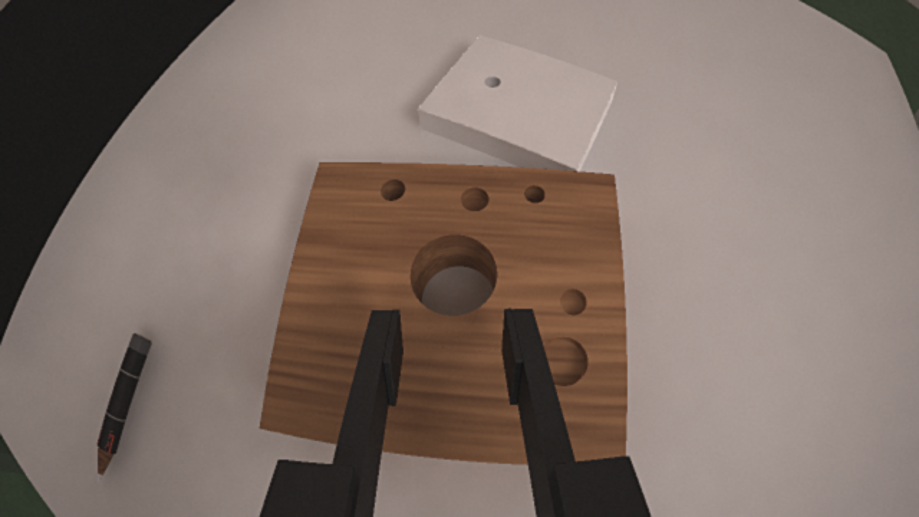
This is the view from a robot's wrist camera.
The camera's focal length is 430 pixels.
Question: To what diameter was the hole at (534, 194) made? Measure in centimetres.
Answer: about 1.0 cm

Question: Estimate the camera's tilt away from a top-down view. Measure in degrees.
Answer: about 24 degrees

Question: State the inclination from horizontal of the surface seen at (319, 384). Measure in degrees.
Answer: about 0 degrees

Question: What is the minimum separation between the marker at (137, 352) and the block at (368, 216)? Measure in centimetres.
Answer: about 10.3 cm

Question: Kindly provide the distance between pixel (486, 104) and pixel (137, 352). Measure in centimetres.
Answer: about 25.3 cm

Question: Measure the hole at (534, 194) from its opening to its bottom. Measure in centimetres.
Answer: about 1.1 cm

